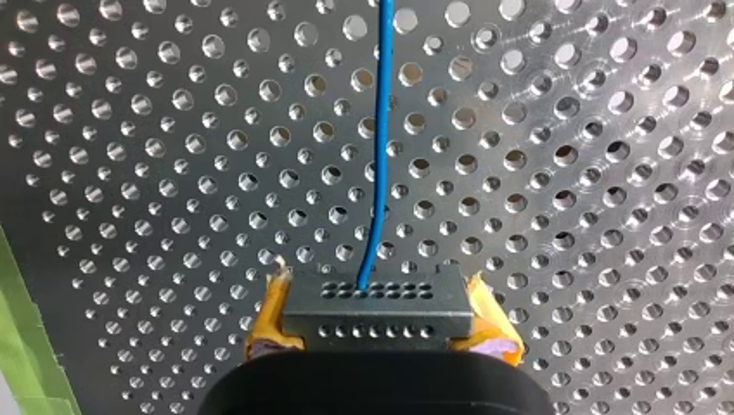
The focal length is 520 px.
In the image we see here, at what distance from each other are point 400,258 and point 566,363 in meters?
0.101

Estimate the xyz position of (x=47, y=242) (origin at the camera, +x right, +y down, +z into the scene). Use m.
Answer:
(-0.169, 0.011, 0.274)

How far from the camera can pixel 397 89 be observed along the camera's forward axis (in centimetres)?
21.4

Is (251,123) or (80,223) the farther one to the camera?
(80,223)

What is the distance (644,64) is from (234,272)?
0.671 ft

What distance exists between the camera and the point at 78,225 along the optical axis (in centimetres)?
26.7

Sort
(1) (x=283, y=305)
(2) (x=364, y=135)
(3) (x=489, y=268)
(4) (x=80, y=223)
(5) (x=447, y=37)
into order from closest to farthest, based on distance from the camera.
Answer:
(1) (x=283, y=305), (5) (x=447, y=37), (2) (x=364, y=135), (3) (x=489, y=268), (4) (x=80, y=223)

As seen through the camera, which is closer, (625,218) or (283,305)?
(283,305)

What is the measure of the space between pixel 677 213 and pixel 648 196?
1.5 cm

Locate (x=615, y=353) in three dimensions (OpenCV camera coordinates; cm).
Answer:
(12.1, 6.5, 25.7)

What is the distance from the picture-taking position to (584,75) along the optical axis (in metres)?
0.202

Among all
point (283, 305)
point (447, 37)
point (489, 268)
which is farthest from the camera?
point (489, 268)

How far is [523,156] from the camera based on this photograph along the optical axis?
0.725ft

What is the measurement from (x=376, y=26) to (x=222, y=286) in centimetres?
15.1

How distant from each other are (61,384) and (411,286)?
29.5 cm

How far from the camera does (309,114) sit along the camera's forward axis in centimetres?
22.4

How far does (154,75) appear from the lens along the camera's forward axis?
0.228 metres

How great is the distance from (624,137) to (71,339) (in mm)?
308

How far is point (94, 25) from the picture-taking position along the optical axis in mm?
220

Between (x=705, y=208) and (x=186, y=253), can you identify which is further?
(x=186, y=253)

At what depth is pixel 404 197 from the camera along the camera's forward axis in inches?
9.26

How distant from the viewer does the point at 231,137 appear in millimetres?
234

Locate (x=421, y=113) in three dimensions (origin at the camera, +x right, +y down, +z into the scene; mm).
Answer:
(22, -45, 217)
